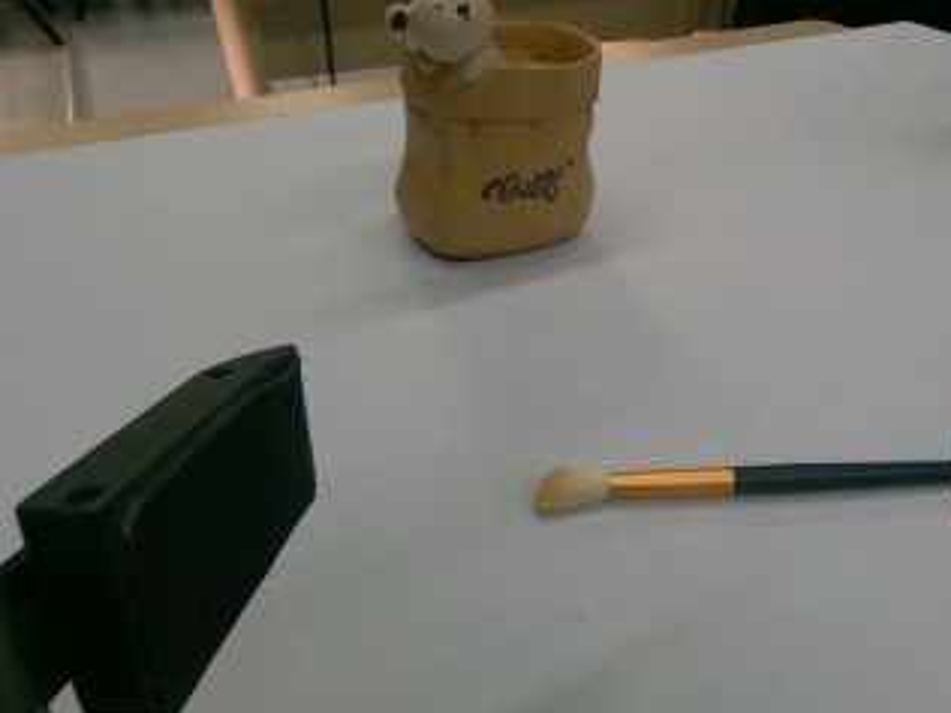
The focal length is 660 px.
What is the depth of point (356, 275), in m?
0.260
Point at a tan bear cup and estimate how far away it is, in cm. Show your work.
Pixel: (495, 139)
Endpoints: (404, 127), (591, 127)
Size in the image = 591 - 404 = 187 px
Real size ≈ 7.2 cm
Depth = focal length × real size / size in the image = 660 × 7.2 / 187 = 25.4 cm
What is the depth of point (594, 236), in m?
0.294
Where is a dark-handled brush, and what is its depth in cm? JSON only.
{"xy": [741, 482], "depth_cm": 18.3}
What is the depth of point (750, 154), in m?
0.374
